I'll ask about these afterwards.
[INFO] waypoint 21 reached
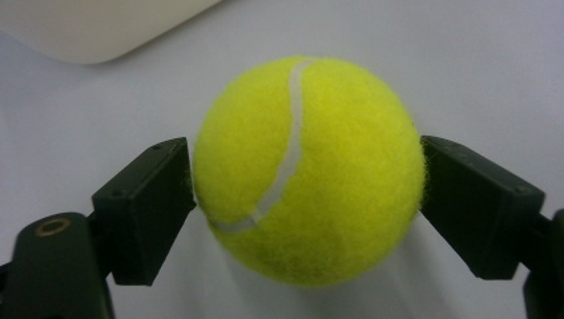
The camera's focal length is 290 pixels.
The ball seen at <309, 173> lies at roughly 69 millimeters from the camera.
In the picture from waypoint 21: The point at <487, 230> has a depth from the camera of 69 millimeters.
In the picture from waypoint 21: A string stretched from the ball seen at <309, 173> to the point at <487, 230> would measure 45 millimeters.
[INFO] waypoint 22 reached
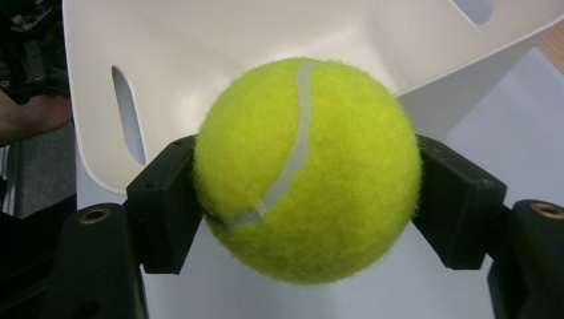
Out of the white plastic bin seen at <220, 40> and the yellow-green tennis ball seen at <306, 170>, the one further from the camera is the white plastic bin.
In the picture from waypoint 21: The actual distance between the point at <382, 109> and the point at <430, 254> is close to 71 millimeters.
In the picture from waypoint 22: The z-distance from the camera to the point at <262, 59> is 312 millimeters.
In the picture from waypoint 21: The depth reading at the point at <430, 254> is 113 millimeters.
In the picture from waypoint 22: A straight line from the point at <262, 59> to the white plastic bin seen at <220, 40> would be 50 millimeters long.
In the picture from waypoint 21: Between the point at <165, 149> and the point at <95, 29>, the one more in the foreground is the point at <165, 149>.
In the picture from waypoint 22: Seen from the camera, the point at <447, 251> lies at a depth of 78 millimeters.
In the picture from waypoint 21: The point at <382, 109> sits 75 millimeters from the camera.
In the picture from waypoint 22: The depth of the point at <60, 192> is 1126 millimeters.
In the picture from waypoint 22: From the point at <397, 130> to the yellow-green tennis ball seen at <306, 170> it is 28 millimeters.
